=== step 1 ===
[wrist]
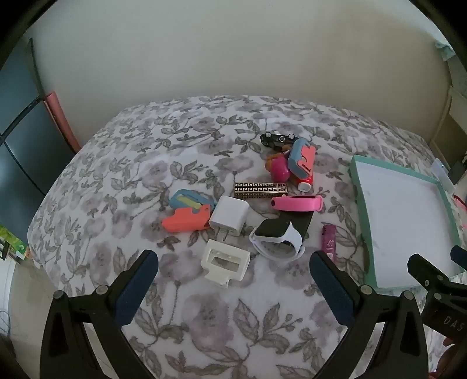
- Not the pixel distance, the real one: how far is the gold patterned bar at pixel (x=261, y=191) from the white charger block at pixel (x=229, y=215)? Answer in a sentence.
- The Euclidean distance from the gold patterned bar at pixel (x=261, y=191) to the white charger block at pixel (x=229, y=215) measures 64 mm.
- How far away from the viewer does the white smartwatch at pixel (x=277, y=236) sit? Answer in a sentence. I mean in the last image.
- The camera is separated from the white smartwatch at pixel (x=277, y=236) by 179 mm.
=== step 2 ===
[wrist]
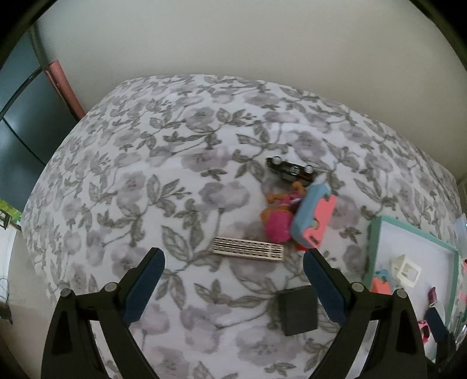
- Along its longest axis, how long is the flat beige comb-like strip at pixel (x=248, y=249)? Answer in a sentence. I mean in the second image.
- The true length of the flat beige comb-like strip at pixel (x=248, y=249), not its pixel size, is 81 mm.
